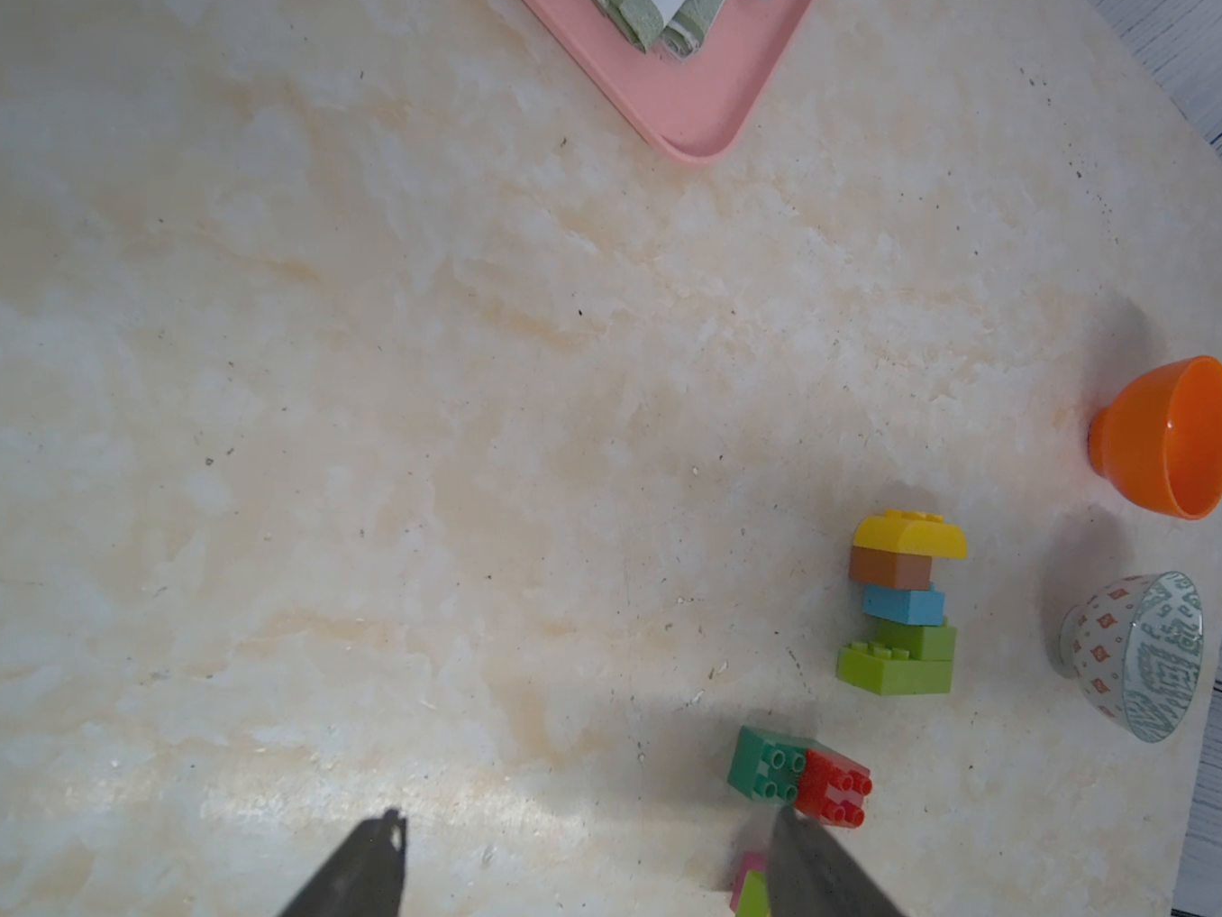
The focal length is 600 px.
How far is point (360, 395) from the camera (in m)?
0.243
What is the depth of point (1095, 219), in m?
0.452
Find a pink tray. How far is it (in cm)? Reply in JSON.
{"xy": [686, 104], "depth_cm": 29.3}
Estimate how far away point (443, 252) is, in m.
0.253
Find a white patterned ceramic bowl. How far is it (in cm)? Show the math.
Pixel: (1112, 640)
Opposite edges: (1107, 585), (1184, 713)
Size in pixels = √((1184 - 1107)² + (713 - 585)²) = 149 px
Physical size ≈ 11.4 cm
Depth = focal length × physical size / size in pixels = 600 × 11.4 / 149 = 45.9 cm
